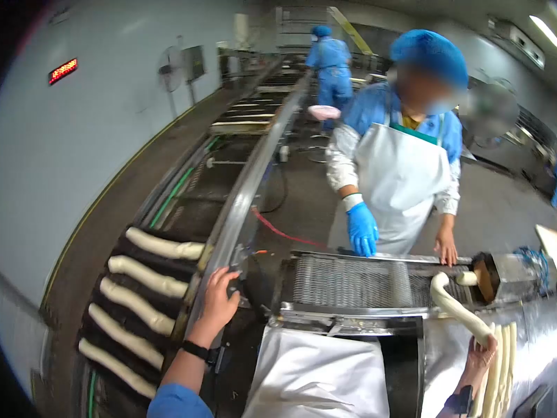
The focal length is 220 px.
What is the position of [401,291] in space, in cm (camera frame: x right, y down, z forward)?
(37.4, 25.4, 54.3)

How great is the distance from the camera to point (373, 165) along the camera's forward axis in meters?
0.61

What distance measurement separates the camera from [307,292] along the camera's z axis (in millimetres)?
579

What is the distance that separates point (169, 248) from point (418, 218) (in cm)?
88.7

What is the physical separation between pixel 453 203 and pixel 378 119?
0.45m

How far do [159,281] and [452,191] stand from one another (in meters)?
1.04

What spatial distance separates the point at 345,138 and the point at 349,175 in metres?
0.12

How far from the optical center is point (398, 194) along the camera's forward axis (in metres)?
0.60

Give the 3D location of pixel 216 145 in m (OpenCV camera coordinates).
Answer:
(-0.381, -0.383, 1.232)

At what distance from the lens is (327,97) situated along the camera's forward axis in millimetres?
2167

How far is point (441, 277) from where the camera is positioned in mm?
518

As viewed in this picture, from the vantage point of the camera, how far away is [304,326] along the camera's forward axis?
633 mm

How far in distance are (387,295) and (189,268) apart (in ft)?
1.89

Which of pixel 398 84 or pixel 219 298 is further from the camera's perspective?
pixel 398 84

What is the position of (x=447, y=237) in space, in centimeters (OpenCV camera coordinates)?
(62.4, 10.0, 61.0)

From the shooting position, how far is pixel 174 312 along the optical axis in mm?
448

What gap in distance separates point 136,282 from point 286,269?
1.716 ft

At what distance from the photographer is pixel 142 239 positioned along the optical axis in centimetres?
65.2

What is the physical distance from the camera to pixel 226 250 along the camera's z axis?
64.7cm
